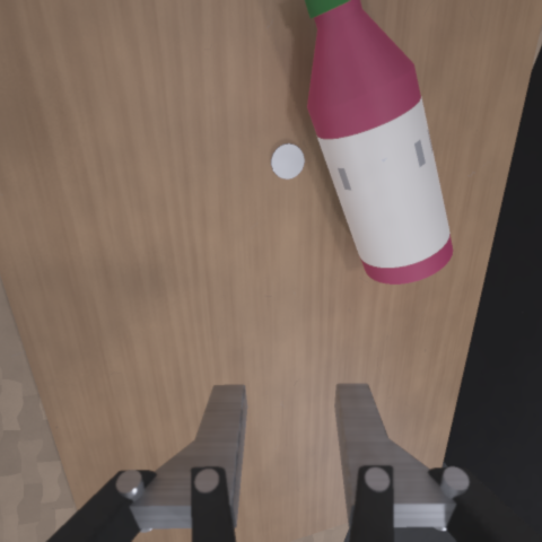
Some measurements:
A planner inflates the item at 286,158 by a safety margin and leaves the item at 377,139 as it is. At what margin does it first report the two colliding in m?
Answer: 0.016 m
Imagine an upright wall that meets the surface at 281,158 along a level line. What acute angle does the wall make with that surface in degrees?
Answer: 90°
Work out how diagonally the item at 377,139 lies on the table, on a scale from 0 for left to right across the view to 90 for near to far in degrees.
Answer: 66°
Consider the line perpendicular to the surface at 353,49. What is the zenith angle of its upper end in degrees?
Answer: 33°
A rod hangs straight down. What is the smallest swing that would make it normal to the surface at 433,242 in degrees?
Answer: 10°
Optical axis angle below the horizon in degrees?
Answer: 61°
